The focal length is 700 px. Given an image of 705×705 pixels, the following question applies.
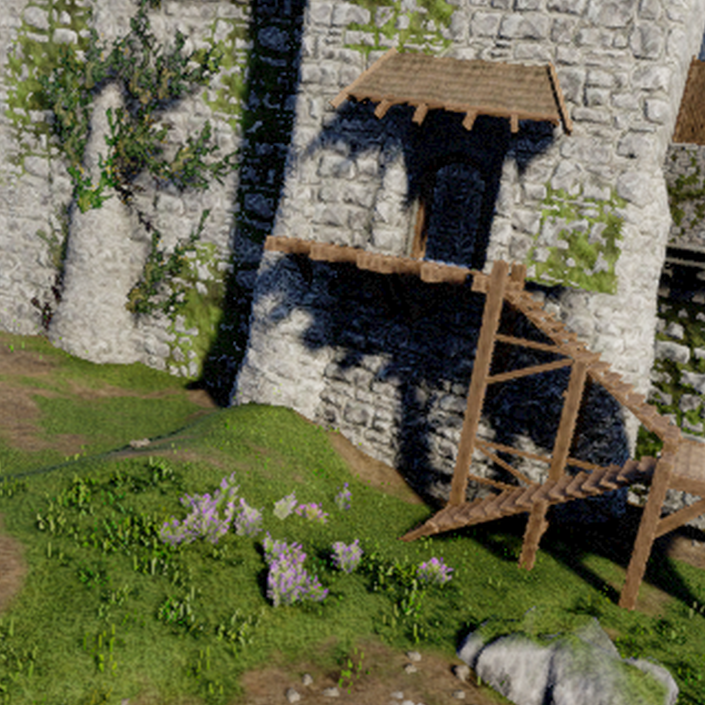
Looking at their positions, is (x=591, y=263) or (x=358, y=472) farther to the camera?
(x=358, y=472)

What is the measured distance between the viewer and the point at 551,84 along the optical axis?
57.1ft

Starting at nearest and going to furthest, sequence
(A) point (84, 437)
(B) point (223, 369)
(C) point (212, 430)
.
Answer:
1. (C) point (212, 430)
2. (A) point (84, 437)
3. (B) point (223, 369)

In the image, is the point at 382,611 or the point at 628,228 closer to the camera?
the point at 382,611

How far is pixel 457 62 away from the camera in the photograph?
737 inches

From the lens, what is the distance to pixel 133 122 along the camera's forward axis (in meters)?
27.5

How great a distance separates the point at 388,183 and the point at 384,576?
1081 centimetres

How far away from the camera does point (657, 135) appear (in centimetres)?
1685

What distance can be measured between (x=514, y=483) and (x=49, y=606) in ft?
37.5

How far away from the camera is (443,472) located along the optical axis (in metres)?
18.8

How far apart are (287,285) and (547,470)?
29.7 ft

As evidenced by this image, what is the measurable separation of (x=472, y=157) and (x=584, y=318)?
17.4 ft

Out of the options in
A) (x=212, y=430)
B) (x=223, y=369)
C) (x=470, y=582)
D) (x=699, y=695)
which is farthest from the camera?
(x=223, y=369)

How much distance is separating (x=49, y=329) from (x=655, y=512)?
23547 millimetres

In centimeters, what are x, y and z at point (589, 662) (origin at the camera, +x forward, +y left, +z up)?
(1037, -382, -499)

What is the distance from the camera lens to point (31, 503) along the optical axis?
45.3 ft

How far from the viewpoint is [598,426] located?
17.5 metres

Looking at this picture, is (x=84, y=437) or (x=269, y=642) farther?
(x=84, y=437)

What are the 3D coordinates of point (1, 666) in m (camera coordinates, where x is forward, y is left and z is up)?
(9.53, 4.67, -4.26)

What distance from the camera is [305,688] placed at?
10426 mm

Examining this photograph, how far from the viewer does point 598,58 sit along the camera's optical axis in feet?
56.4

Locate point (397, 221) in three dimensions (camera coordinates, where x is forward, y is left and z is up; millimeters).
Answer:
(20168, -1366, 3444)

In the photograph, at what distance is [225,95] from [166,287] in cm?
688
